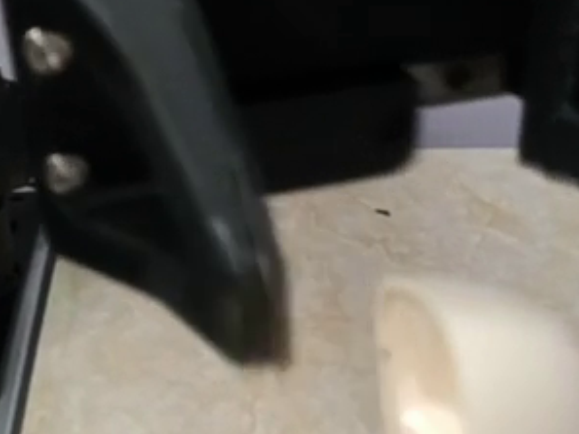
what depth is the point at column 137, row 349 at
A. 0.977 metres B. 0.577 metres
B
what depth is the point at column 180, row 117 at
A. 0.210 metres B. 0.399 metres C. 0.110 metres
C
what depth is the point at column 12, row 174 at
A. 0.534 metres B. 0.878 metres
A
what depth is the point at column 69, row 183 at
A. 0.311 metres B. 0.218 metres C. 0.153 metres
C
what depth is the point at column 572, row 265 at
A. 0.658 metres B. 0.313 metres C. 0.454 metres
A
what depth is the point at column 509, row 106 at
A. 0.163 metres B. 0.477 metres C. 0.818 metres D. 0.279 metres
C
